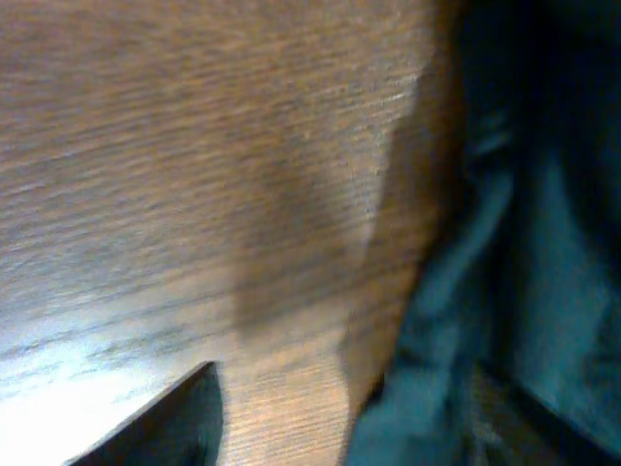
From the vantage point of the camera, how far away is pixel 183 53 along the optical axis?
89 millimetres

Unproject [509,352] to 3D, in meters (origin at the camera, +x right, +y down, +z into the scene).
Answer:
(0.046, 0.028, 0.094)

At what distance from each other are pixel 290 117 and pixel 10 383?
0.303 ft

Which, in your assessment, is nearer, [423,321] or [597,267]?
[597,267]

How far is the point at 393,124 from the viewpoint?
97 mm

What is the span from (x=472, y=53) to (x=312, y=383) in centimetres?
9.3

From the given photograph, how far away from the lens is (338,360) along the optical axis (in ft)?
0.375

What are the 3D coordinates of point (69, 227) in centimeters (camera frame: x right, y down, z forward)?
(-5.3, -0.1, 9.7)

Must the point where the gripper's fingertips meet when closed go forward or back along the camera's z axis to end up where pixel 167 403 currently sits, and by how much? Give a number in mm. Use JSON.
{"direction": "back", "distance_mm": 20}

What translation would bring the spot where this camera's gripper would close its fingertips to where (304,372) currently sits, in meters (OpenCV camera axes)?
(-0.009, 0.004, 0.020)

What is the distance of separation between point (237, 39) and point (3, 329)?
0.085 meters

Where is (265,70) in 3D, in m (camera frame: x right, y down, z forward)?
(-0.009, -0.035, 0.091)

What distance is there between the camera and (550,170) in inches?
3.19

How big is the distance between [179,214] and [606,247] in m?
0.093

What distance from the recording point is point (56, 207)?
0.096 m

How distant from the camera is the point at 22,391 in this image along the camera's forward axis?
10.8 centimetres

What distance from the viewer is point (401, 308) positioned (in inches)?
4.38

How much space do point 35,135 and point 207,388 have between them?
6.3 centimetres

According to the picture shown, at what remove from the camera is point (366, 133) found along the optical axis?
0.317ft

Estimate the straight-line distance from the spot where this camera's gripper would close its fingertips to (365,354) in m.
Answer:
0.021

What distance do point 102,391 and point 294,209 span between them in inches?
2.64

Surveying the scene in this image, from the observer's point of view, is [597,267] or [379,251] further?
[379,251]

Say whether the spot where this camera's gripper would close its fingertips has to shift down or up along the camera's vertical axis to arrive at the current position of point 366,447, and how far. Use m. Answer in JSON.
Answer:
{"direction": "down", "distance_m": 0.030}

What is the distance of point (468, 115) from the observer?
0.312 ft
